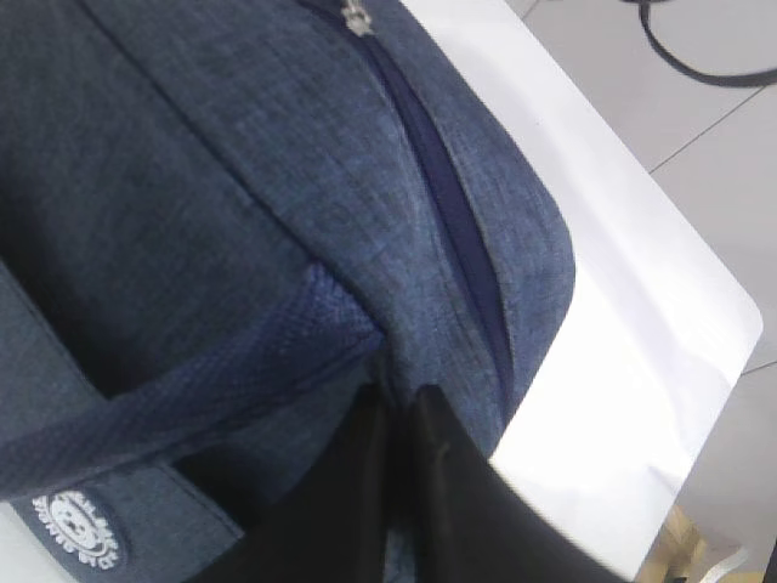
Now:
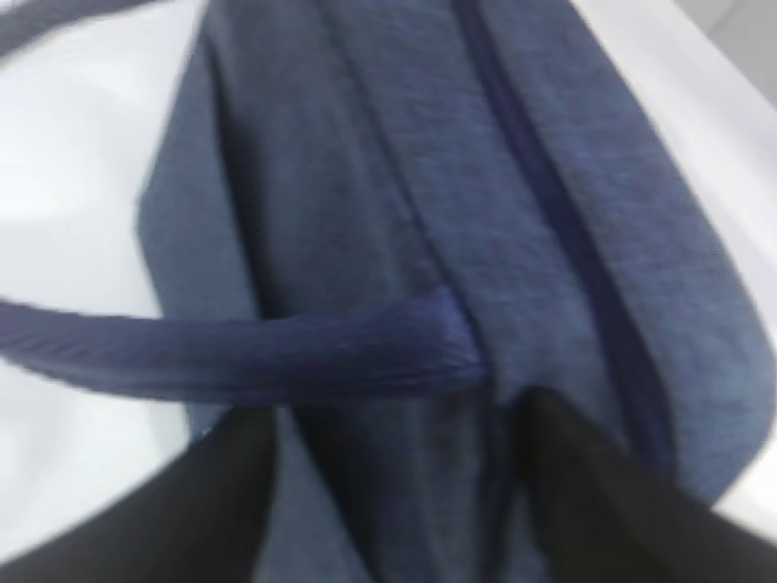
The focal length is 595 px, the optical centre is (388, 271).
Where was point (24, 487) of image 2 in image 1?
out of view
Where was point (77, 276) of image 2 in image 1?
out of view
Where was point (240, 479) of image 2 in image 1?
on the gripper
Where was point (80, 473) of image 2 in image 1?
out of view
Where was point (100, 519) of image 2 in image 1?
on the gripper
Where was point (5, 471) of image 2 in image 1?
out of view
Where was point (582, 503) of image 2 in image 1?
on the gripper
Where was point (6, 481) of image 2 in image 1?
out of view
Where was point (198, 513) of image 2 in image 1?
on the gripper
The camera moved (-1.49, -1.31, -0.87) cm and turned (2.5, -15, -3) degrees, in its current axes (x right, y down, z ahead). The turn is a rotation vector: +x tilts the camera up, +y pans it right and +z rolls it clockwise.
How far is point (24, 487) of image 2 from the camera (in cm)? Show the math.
Same point in image 1: out of view, so can't triangulate
Depth ≈ 24.6 cm
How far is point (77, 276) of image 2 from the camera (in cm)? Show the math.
Same point in image 1: out of view, so can't triangulate
Depth ≈ 29.2 cm
